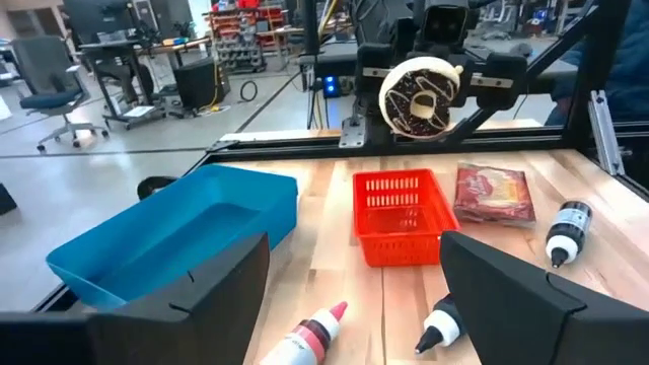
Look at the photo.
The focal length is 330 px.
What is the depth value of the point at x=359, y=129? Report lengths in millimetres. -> 732
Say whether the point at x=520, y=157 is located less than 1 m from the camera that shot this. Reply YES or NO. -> YES
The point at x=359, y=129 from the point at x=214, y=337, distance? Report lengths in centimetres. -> 69.0
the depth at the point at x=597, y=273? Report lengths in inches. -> 13.7
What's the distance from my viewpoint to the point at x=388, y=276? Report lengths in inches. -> 14.8
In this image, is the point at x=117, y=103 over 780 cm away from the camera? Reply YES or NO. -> NO
